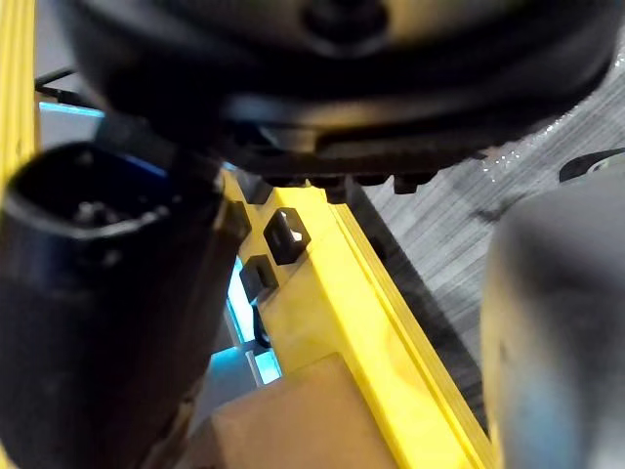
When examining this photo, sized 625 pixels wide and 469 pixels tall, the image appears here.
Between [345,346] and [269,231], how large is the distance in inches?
14.57

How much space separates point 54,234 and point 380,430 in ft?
2.399

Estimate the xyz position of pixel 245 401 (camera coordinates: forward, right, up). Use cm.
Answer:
(53.2, -13.8, -29.3)

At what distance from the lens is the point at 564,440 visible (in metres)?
0.089

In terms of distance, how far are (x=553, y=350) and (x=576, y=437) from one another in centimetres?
2.5

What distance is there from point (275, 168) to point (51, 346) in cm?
5.6

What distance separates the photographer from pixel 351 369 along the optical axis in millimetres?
686

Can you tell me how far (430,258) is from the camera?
2.543 ft

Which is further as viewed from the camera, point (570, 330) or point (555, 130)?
point (555, 130)

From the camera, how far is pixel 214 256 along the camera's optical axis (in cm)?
6.6

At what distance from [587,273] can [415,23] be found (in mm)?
102

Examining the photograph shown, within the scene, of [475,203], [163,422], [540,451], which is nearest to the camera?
[163,422]

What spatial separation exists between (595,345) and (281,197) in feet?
2.668

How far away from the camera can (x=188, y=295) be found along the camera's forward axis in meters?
0.062

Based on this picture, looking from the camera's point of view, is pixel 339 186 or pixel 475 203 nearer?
pixel 339 186

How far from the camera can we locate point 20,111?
0.388m

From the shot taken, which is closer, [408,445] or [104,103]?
[104,103]

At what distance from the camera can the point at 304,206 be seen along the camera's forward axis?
78.6 centimetres

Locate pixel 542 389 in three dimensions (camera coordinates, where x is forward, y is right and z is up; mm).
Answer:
(96, 73, -49)

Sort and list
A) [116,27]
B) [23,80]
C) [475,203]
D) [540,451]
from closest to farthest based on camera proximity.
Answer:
[116,27] → [540,451] → [23,80] → [475,203]

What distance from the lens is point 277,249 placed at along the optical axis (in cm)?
81.1

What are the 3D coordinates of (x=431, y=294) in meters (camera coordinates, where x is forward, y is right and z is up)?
(0.780, 0.294, -0.144)

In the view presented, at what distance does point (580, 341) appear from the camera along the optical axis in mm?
92
